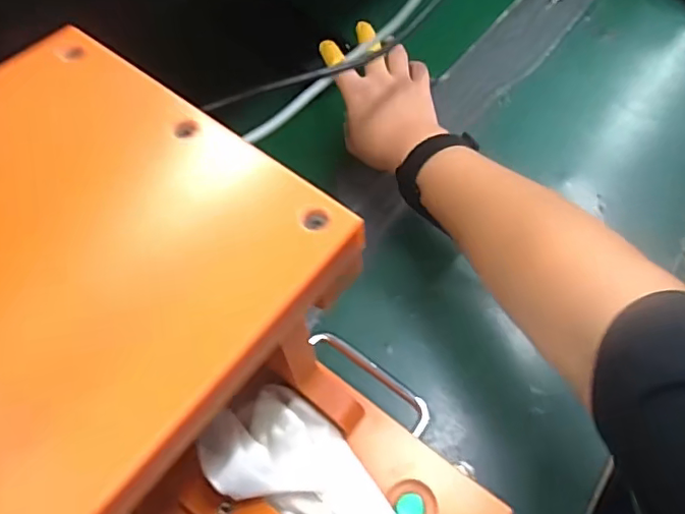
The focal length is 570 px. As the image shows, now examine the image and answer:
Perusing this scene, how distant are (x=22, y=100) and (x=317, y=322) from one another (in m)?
0.361

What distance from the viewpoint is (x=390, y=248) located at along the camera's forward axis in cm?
54.6

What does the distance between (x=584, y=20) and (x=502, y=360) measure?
1.583 ft

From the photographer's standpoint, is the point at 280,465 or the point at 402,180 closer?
the point at 280,465

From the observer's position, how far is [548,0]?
2.306ft

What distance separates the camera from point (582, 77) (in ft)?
2.119

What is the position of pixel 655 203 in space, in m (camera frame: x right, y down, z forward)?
(0.338, -0.058, 0.563)

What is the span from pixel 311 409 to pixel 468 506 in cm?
10.4

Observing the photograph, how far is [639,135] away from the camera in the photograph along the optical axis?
1.985 feet

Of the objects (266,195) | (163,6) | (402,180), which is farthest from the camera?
(163,6)

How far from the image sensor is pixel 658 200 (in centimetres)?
56.5

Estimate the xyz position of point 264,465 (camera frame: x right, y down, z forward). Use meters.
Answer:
(-0.036, 0.104, 0.322)

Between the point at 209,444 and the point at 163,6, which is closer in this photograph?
the point at 209,444

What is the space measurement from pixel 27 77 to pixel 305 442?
0.766ft

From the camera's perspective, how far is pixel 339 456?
13.46 inches

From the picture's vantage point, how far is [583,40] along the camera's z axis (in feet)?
2.192

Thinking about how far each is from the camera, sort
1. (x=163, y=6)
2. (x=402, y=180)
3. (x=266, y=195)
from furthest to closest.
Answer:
(x=163, y=6) > (x=402, y=180) > (x=266, y=195)

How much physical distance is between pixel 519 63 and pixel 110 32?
0.644 meters

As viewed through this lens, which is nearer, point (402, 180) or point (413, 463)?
point (413, 463)

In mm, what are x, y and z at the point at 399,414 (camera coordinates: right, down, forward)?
(44, 107, 415)

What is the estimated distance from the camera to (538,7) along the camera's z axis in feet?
2.275

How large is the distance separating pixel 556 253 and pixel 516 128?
319 millimetres

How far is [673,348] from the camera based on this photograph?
0.886 feet
